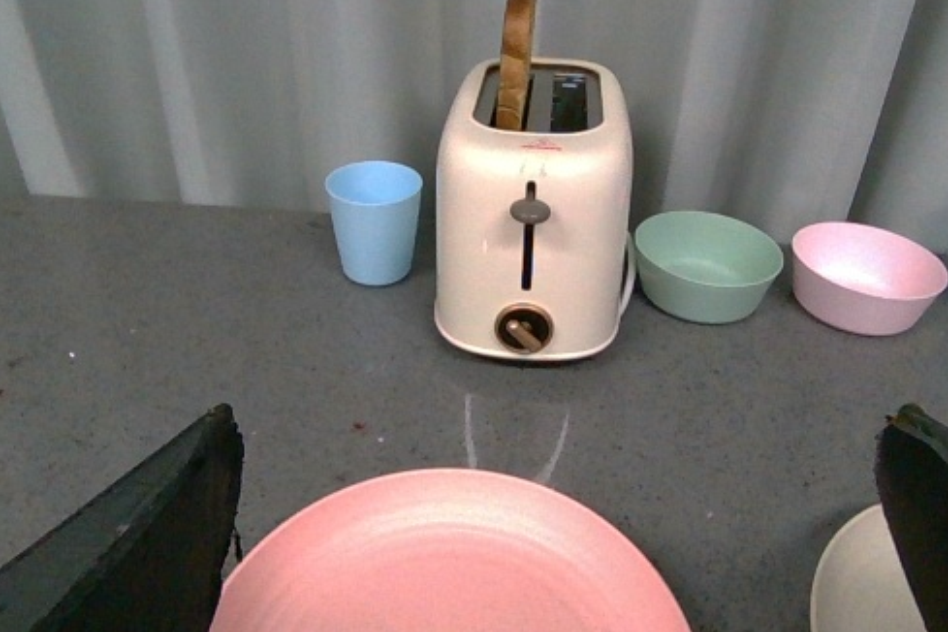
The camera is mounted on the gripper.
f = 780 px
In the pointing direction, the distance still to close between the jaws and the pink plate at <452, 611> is 7 in.
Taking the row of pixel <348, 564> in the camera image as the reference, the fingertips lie above it.
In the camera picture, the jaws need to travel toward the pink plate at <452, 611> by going down.
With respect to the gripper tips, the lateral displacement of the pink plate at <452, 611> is 1 in left.
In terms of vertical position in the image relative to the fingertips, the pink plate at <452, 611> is further down.
